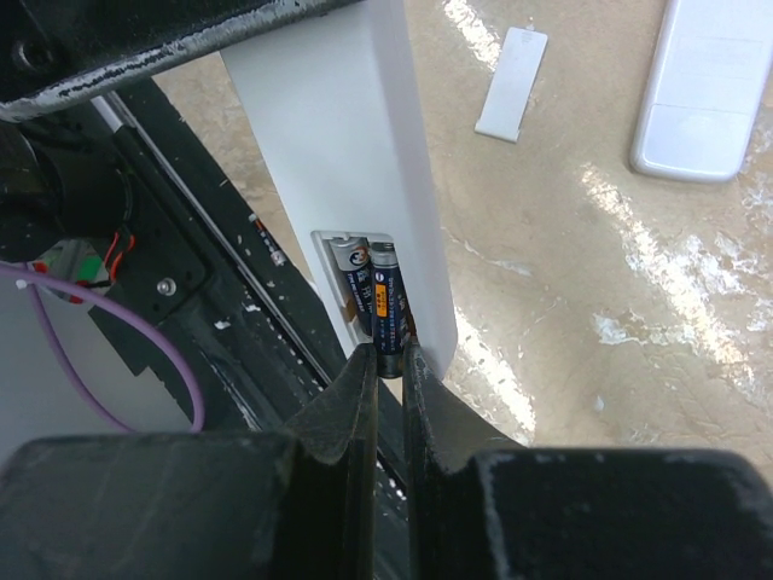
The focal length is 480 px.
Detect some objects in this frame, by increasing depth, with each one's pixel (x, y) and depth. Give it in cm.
1. white plastic device: [330, 102]; 9.6 cm
2. white plastic device: [712, 64]; 23.9 cm
3. white plastic device: [523, 50]; 27.4 cm

